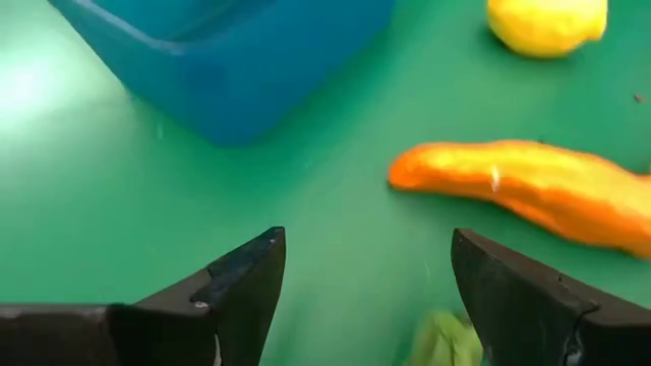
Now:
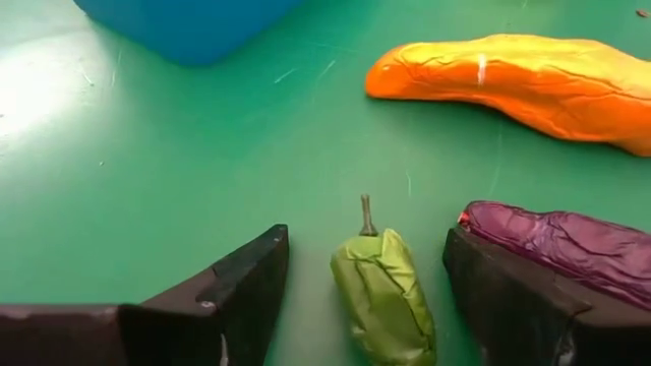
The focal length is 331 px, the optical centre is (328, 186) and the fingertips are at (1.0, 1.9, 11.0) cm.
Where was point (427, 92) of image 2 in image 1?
[445, 189]
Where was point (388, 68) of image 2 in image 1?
[410, 167]
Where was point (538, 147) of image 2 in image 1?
[544, 243]
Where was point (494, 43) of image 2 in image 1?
[506, 152]
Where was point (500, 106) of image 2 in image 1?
[512, 207]
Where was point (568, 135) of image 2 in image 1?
[570, 237]
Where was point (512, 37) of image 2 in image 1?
[522, 146]
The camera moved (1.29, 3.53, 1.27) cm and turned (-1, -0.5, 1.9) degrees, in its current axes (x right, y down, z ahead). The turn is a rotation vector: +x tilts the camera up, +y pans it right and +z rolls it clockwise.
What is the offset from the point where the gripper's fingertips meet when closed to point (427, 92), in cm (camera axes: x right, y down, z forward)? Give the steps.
In image 1: (445, 189)
Lens distortion: small
With the camera's turn undone = (445, 189) rotated by (1, 0.5, -1.9) degrees = (448, 179)
Shift in y = 179 - 92 = 87 px
Pixels from centre = 179 - 186 = -7 px
Depth = (focal length * move down - pixels from centre * move ahead) / shift = (331 * 3.53 - (-7) * 1.27) / 87 = (1168.43 - (-8.89)) / 87 = 1177.32 / 87 = 13.5 cm
Right of the camera = (x - centre x) * depth / focal length = (427 - 328) * 13.5 / 331 = 4.0 cm
Down from the camera = (y - centre y) * depth / focal length = (92 - 186) * 13.5 / 331 = -3.8 cm
From the fingertips = (right, down, depth) - fingertips = (4.0, -3.8, 13.5) - (1.0, 1.9, 11.0) = (3.0, -5.7, 2.5) cm
Between the fingers? no
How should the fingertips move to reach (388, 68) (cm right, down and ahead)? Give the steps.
In image 1: (410, 167)
Lens distortion: small
With the camera's turn undone = (410, 167) rotated by (1, 0.5, -1.9) degrees = (412, 158)
Shift in y = 158 - 68 = 90 px
Pixels from centre = 158 - 186 = -28 px
Depth = (focal length * move down - pixels from centre * move ahead) / shift = (331 * 3.53 - (-28) * 1.27) / 90 = (1168.43 - (-35.56)) / 90 = 1203.99 / 90 = 13.4 cm
Right of the camera = (x - centre x) * depth / focal length = (388 - 328) * 13.4 / 331 = 2.4 cm
Down from the camera = (y - centre y) * depth / focal length = (68 - 186) * 13.4 / 331 = -4.8 cm
From the fingertips = (right, down, depth) - fingertips = (2.4, -4.8, 13.4) - (1.0, 1.9, 11.0) = (1.4, -6.7, 2.4) cm
Between the fingers? no
